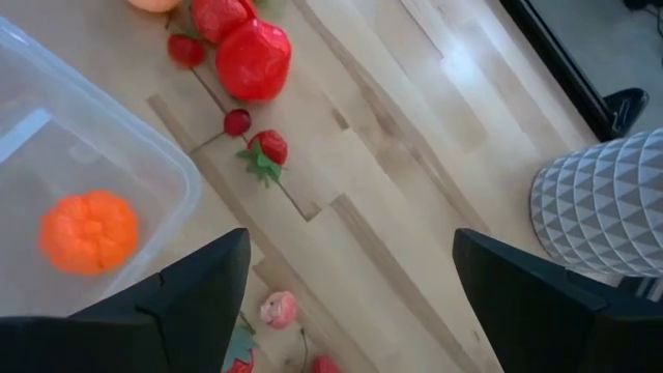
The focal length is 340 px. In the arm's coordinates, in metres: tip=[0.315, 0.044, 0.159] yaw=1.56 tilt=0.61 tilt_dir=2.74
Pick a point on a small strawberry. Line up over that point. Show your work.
Small strawberry: pixel (265, 153)
Spot straight below the gripper: (287, 249)
Offset right in the picture ≈ -0.023 m
Offset up in the picture ≈ 0.071 m
Picture right, in the arm's axes = (cos(yaw), sin(yaw)) = (cos(1.56), sin(1.56)) = (0.011, 1.000)
Picture up, in the arm's axes = (-sin(yaw), cos(yaw)) = (-1.000, 0.011)
Move = offset right * picture right + offset up * picture up = -0.023 * (0.011, 1.000) + 0.071 * (-1.000, 0.011) = (-0.071, -0.022) m
New position = tip + move = (0.315, 0.044) + (-0.071, -0.022) = (0.244, 0.022) m
Length of the move = sqrt((-0.071)^2 + (-0.022)^2) = 0.074 m
Lined up before the move (within 0.02 m)? 0.074 >= 0.02, so no
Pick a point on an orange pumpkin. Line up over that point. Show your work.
Orange pumpkin: pixel (88, 237)
Spot straight below the gripper: (287, 249)
Offset right in the picture ≈ -0.126 m
Offset up in the picture ≈ 0.005 m
Picture right, in the arm's axes = (cos(yaw), sin(yaw)) = (cos(1.56), sin(1.56)) = (0.011, 1.000)
Picture up, in the arm's axes = (-sin(yaw), cos(yaw)) = (-1.000, 0.011)
Move = offset right * picture right + offset up * picture up = -0.126 * (0.011, 1.000) + 0.005 * (-1.000, 0.011) = (-0.006, -0.126) m
New position = tip + move = (0.315, 0.044) + (-0.006, -0.126) = (0.309, -0.082) m
Length of the move = sqrt((-0.006)^2 + (-0.126)^2) = 0.126 m
Lined up before the move (within 0.02 m)? 0.126 >= 0.02, so no
